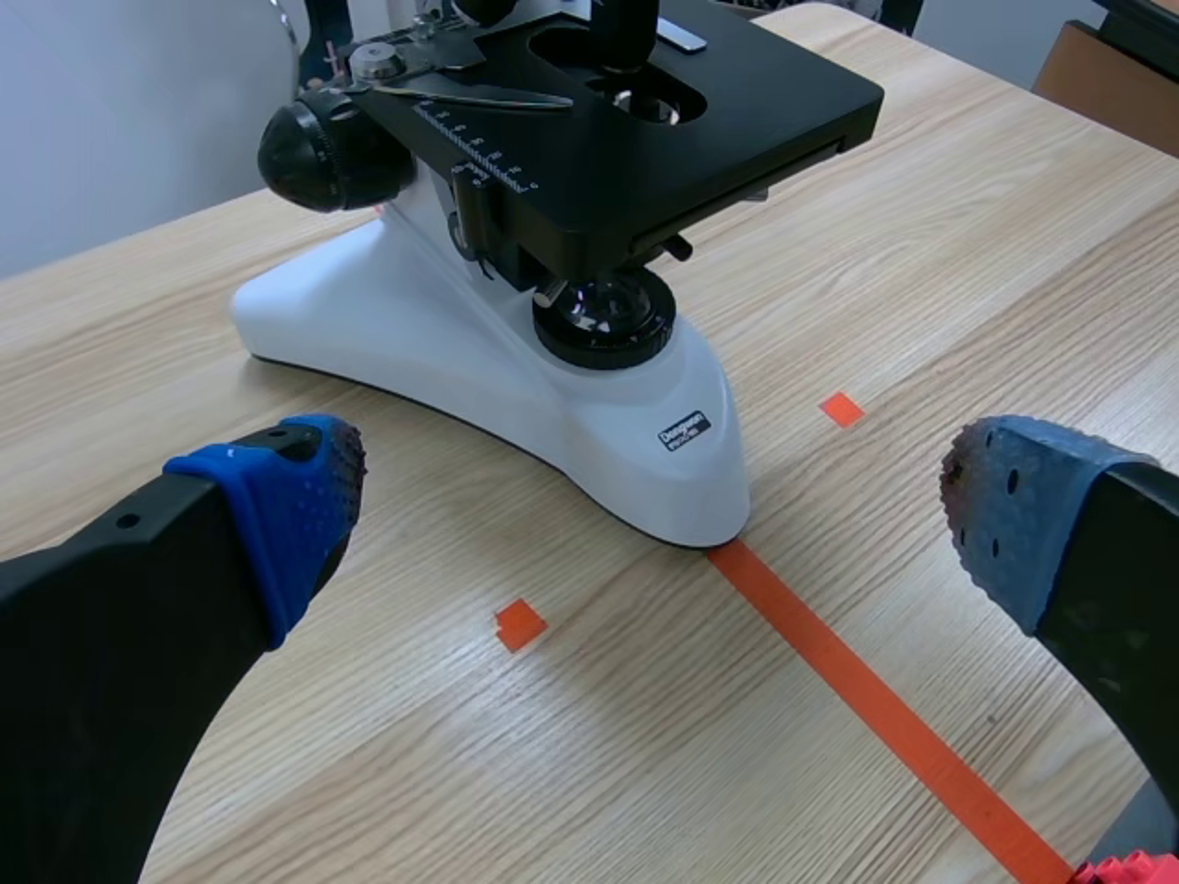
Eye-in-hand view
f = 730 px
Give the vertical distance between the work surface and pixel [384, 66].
Approximately 18.1 centimeters

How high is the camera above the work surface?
Approximately 30.2 centimeters

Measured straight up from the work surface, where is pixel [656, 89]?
Approximately 17.9 centimeters

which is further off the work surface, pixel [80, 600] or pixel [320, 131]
Pixel [80, 600]

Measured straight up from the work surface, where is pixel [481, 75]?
Approximately 18.4 centimeters

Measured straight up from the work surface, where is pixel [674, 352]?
Approximately 7.2 centimeters

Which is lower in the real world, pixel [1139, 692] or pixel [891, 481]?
Pixel [891, 481]

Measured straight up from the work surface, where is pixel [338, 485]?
Approximately 21.4 centimeters

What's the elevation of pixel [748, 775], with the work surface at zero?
Approximately 0.0 centimeters

